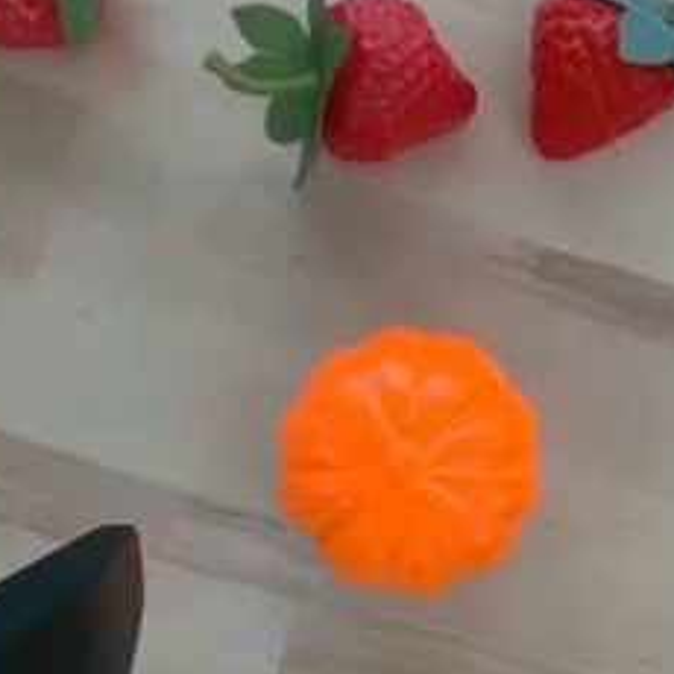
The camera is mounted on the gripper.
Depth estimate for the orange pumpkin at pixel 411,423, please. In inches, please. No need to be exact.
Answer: Looks like 7 inches.
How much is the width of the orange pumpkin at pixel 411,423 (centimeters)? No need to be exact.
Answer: Best guess: 5 centimeters.
